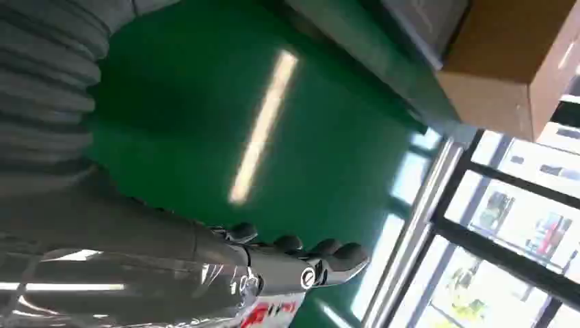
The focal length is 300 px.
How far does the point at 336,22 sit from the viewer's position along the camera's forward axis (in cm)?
27.6

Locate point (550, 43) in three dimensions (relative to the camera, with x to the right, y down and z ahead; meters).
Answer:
(0.287, -0.136, 0.323)

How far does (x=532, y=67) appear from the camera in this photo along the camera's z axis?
0.333 meters

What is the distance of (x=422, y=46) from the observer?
0.327 m

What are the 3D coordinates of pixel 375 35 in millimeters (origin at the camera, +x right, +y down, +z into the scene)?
(91, -140, 315)

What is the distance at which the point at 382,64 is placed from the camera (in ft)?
1.131

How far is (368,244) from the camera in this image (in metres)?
0.653

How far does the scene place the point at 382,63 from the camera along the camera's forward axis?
1.128ft

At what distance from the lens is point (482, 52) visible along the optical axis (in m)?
0.364

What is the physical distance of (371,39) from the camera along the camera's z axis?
1.035 ft

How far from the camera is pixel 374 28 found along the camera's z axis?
0.309 m
